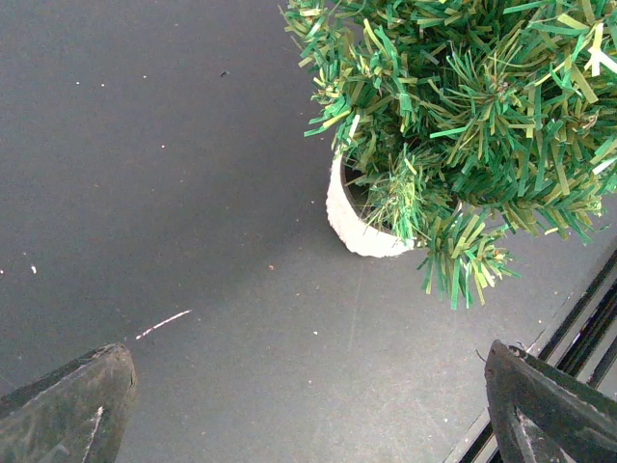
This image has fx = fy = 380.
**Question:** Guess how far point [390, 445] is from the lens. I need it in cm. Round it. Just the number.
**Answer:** 28

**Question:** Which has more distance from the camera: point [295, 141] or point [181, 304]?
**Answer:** point [295, 141]

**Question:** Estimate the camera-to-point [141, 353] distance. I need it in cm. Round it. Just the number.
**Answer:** 27

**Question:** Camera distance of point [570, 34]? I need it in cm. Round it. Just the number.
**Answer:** 10

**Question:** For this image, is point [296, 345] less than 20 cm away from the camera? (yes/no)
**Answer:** No

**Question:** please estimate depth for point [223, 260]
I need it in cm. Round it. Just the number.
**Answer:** 30

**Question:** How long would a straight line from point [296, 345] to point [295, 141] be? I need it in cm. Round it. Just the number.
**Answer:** 18

